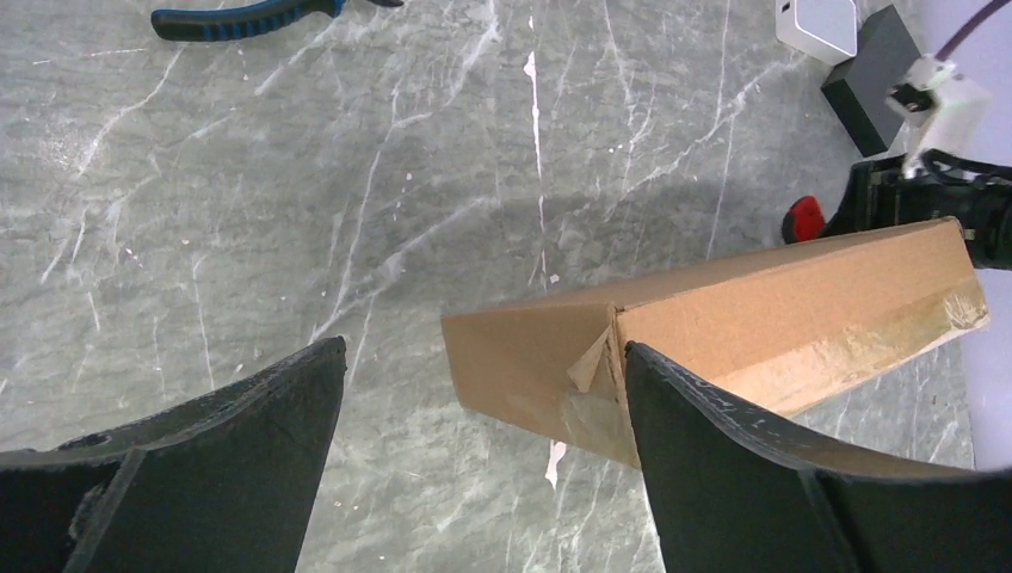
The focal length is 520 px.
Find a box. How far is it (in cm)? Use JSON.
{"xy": [789, 321], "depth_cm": 22.0}
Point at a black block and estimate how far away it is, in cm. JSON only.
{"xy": [862, 78], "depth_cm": 55.1}
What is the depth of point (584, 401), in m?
0.209
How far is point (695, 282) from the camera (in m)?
0.233
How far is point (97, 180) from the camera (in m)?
0.269
